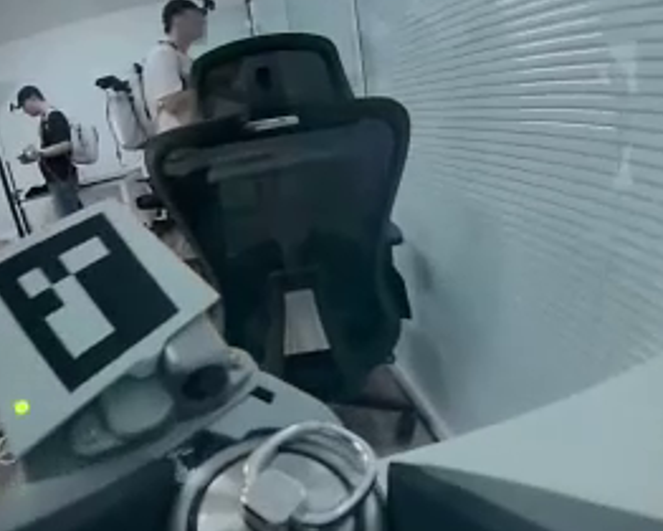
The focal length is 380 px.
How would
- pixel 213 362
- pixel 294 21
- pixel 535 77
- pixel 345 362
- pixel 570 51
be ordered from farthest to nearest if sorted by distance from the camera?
1. pixel 294 21
2. pixel 345 362
3. pixel 535 77
4. pixel 570 51
5. pixel 213 362

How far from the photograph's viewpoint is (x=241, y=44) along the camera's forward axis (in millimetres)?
580

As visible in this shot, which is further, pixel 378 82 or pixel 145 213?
pixel 145 213

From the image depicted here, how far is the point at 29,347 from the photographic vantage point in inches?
3.90

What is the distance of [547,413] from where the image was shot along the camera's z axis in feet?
0.864

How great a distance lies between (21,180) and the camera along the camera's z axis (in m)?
3.238

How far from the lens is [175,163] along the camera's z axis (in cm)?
63.6

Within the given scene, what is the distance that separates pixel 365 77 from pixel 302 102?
2.156 feet

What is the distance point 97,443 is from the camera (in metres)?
0.112

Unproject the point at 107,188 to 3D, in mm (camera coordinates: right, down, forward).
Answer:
(-2217, -795, 3388)

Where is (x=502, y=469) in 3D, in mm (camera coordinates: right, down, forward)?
(114, 130, 224)

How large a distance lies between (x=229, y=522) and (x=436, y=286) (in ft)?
3.320

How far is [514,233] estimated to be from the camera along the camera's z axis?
69.3 centimetres

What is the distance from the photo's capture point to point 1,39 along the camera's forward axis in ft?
9.092

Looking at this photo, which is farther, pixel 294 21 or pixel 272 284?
pixel 294 21

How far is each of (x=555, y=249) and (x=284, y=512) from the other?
656 millimetres

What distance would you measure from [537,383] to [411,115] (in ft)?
2.300

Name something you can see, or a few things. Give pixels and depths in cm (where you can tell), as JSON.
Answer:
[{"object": "black office chair", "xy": [279, 178], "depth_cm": 68.0}, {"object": "little metal ring", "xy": [304, 469]}]
